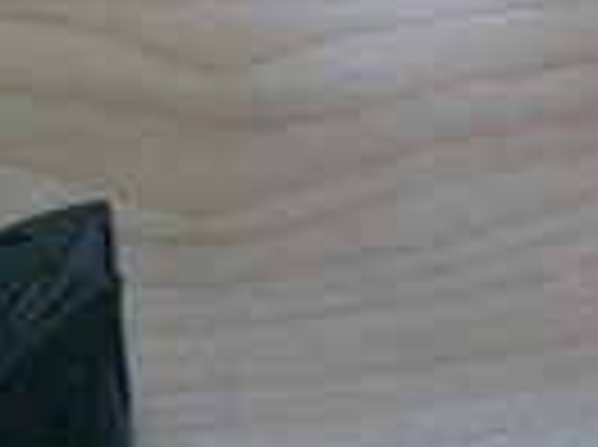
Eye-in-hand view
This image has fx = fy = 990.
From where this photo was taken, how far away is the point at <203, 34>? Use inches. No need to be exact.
About 6 inches.
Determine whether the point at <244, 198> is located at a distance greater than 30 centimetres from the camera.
No
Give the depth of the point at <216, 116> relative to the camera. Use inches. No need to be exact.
It's roughly 6 inches from the lens.
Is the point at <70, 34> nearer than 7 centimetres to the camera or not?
No
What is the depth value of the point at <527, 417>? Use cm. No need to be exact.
12 centimetres, roughly.
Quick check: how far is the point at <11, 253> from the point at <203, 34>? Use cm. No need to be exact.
Just about 7 centimetres.
